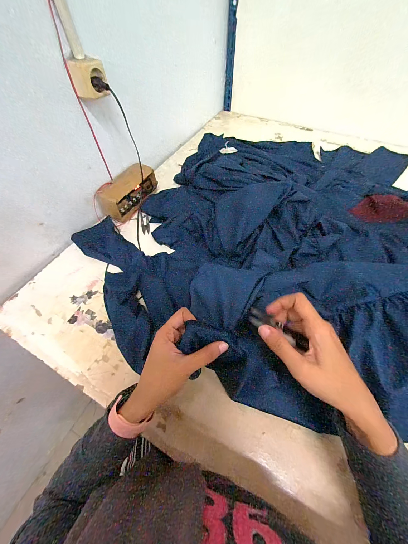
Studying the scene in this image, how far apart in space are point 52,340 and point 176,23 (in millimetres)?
959

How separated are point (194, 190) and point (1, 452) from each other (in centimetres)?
101.0

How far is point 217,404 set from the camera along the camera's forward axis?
1.216ft

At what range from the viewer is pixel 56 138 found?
465 mm

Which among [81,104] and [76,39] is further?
[81,104]

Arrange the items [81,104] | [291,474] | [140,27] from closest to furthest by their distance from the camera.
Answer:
[291,474] < [81,104] < [140,27]

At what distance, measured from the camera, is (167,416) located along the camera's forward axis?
362 millimetres

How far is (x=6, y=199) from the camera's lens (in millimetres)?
402

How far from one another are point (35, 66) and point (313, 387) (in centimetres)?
70.8

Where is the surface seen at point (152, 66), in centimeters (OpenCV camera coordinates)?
(-15.8, -63.5, 63.4)

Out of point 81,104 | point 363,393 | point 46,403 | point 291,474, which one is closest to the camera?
point 363,393

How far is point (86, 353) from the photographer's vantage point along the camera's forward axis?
16.69 inches

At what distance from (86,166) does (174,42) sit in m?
0.519

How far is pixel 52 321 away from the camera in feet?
1.488

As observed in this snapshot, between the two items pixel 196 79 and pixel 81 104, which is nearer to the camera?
pixel 81 104

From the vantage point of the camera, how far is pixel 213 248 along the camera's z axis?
49.8cm

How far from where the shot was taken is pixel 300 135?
2.825 ft

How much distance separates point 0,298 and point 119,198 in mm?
384

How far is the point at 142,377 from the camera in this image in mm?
260

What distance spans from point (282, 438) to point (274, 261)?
31.7cm

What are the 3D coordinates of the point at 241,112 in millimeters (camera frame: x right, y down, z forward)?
(177, -757, 974)

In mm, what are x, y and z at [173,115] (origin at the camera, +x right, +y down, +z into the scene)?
(-114, -582, 764)

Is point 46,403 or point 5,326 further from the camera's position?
point 46,403
